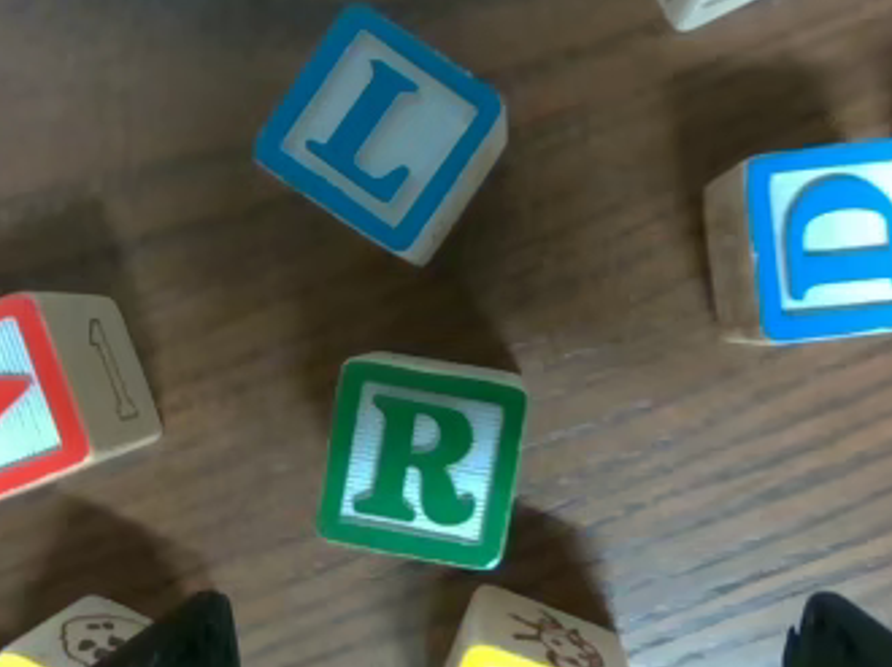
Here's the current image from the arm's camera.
If the photo were cut vertically halfway between the wooden block at (x=17, y=398) and the blue block at (x=844, y=225), would the blue block at (x=844, y=225) be on the left or right piece?

Right

Which side border of the image, left or right, has less space between it and the wooden block at (x=17, y=398)?

Left

Suppose the image is cut down the middle and the two halves trade places. Would the blue block at (x=844, y=225) then sit in the left-hand half?

Yes

Sweeping your gaze up the frame from its lower edge, which would you notice first, the wooden block at (x=17, y=398) or the blue block at (x=844, y=225)?

The wooden block

In a top-to-bottom list of what's in the photo, would the blue block at (x=844, y=225) be placed ahead of the wooden block at (x=17, y=398)?

Yes

